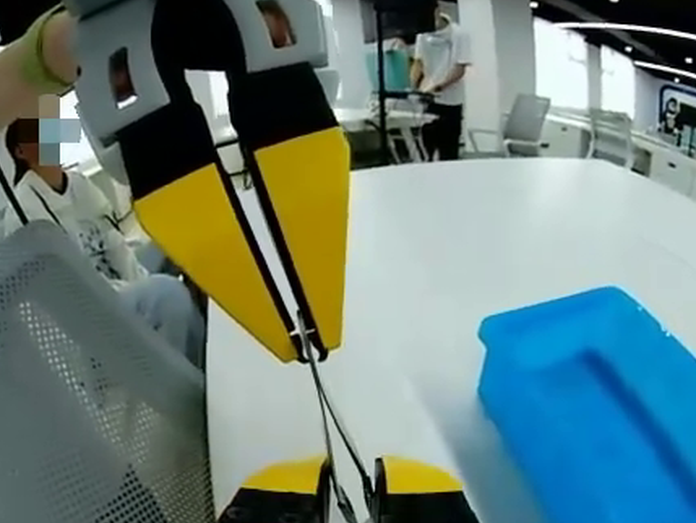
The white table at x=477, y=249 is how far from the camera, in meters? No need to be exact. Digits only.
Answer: 0.35
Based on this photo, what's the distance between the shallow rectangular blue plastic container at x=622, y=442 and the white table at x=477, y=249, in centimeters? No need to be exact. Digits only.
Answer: 25
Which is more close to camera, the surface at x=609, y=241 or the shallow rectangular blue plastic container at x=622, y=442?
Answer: shallow rectangular blue plastic container at x=622, y=442
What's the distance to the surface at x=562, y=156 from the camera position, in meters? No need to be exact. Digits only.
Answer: 2.46
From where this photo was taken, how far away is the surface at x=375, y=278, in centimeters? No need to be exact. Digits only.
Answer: 31
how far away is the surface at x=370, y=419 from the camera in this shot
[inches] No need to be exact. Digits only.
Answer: 7
